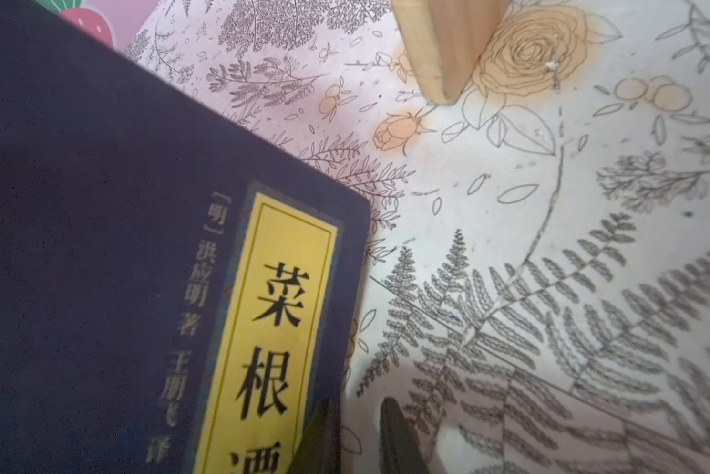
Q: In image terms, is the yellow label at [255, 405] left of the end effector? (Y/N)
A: Y
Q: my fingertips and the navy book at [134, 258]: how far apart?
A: Around 2.8 inches to the navy book at [134, 258].
